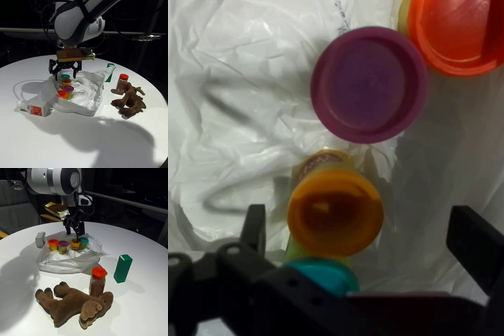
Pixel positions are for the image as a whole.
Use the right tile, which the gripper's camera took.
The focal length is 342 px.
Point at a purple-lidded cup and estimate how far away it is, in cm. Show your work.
Location: (369, 84)
Edge pixels: (326, 128), (411, 43)
Apparent span = √((411 − 326)² + (128 − 43)²) = 120 px
True span ≈ 5.0 cm
Depth = focal length × true span / apparent span = 342 × 5.0 / 120 = 14.2 cm
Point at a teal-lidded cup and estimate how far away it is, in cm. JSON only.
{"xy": [322, 273], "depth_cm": 18.4}
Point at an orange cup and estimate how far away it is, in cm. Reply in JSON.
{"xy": [336, 210], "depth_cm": 18.2}
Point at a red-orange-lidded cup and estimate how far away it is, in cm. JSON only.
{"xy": [469, 36], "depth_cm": 14.7}
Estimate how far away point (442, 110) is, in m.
0.202
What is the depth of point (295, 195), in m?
0.175
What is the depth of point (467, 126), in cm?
19.0
